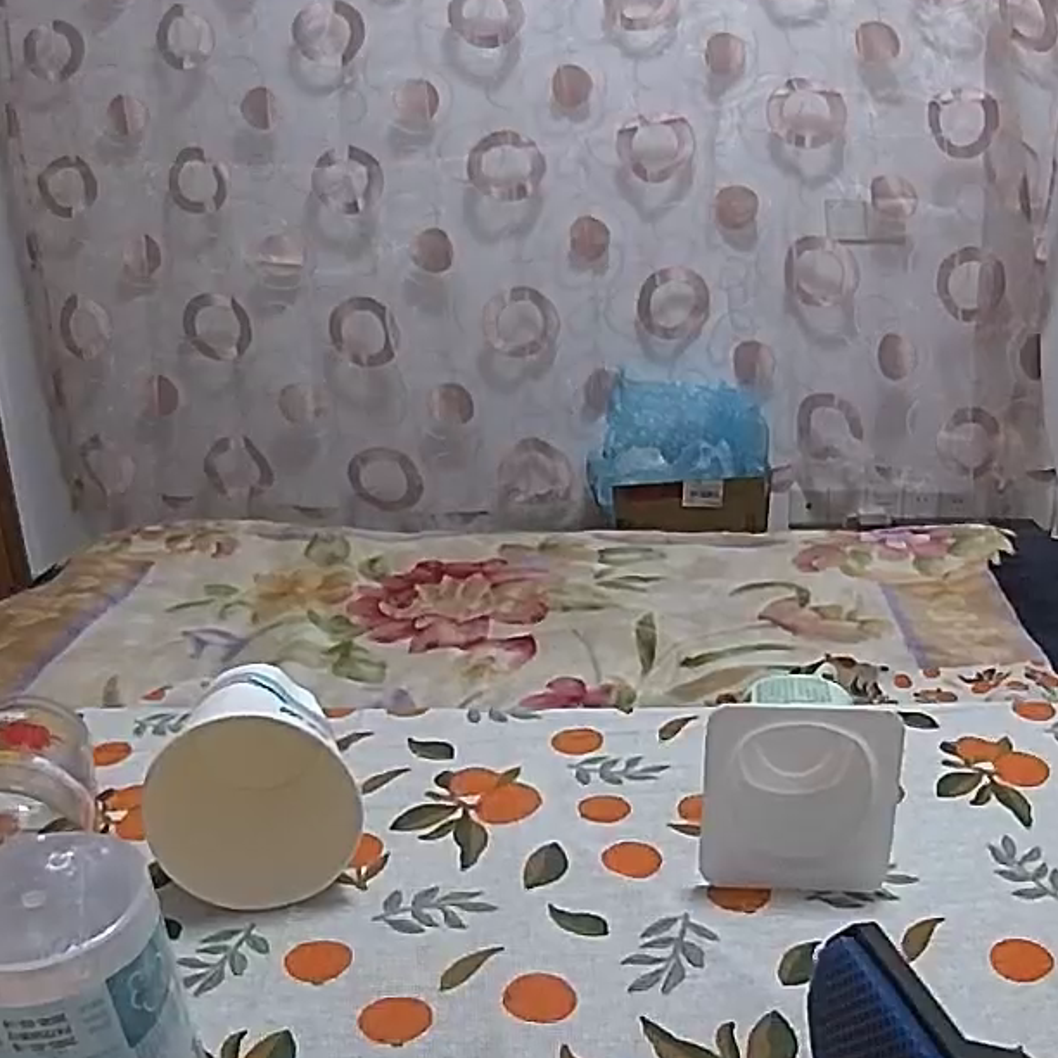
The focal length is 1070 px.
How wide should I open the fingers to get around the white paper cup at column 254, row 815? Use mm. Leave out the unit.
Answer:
70
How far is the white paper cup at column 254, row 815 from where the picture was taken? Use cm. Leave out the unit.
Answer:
33.7
